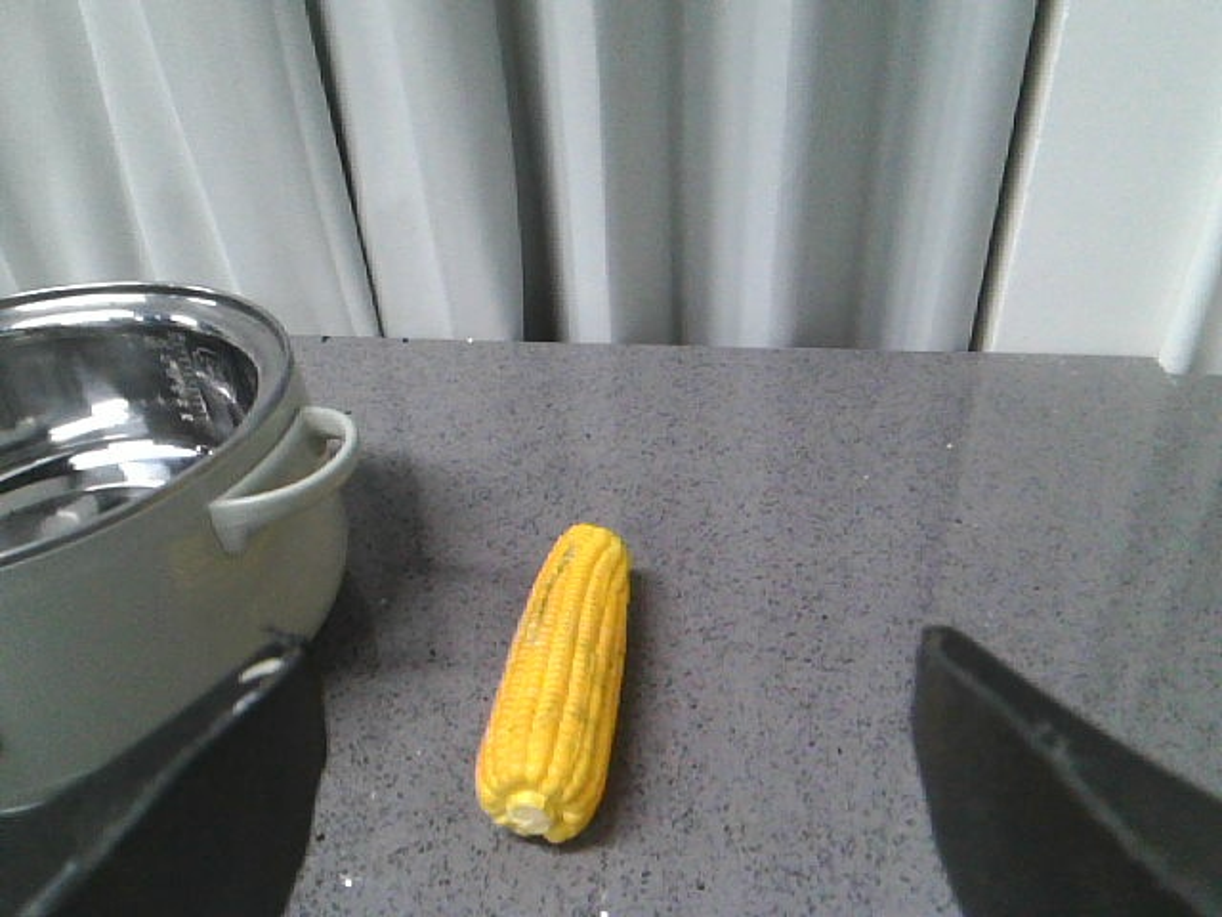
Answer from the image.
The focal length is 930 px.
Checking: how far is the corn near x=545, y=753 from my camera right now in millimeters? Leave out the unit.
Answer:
345
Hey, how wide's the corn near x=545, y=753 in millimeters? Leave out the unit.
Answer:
47
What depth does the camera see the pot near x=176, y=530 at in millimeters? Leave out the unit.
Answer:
344
